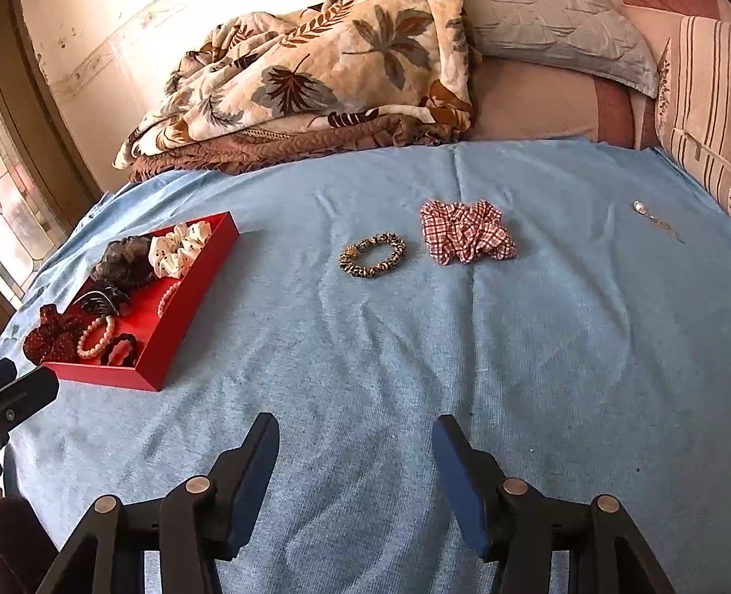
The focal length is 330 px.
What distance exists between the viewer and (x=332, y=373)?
23.0cm

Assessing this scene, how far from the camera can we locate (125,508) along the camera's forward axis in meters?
0.058

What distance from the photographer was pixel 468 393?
19.9 cm

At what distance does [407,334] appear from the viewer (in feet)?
0.804

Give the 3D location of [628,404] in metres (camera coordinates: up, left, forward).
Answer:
(-0.065, -0.176, 0.163)

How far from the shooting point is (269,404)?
8.58 inches

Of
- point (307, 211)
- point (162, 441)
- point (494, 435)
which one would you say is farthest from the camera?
point (307, 211)

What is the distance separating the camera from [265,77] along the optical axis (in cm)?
46.5

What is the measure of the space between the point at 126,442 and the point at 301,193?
377 millimetres

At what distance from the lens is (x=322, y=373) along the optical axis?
23.1cm

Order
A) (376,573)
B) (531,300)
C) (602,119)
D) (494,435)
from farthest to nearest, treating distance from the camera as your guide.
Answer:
(602,119) → (531,300) → (494,435) → (376,573)

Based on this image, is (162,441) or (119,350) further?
(119,350)

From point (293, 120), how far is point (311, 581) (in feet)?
2.003

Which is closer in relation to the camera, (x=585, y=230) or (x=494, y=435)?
(x=494, y=435)

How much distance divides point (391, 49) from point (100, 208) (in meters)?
0.820

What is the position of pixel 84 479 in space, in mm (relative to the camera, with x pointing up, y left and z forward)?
(-151, 246, 179)

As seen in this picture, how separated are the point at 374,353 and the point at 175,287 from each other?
9.97 inches

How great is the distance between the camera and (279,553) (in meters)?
0.140

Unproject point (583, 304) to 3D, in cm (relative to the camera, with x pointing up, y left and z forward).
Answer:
(-0.1, -17.7, 23.0)

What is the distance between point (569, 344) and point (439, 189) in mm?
251

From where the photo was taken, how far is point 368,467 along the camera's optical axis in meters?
0.175

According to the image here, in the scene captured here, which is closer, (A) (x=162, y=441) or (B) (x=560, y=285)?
(A) (x=162, y=441)

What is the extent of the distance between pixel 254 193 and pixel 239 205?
3.7 centimetres
